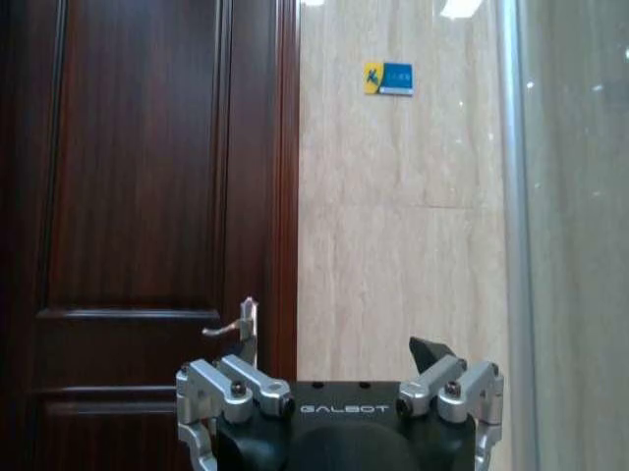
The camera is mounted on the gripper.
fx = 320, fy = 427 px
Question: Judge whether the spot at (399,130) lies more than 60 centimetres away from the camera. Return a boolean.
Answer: true

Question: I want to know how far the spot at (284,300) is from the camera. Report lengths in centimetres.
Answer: I'd say 69.6 centimetres.

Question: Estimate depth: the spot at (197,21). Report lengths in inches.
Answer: 34.1 inches.

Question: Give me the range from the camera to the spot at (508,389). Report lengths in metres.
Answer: Approximately 0.744 metres.

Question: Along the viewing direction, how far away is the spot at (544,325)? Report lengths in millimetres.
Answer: Its depth is about 715 millimetres.

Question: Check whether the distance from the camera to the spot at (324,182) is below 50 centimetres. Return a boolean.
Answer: false

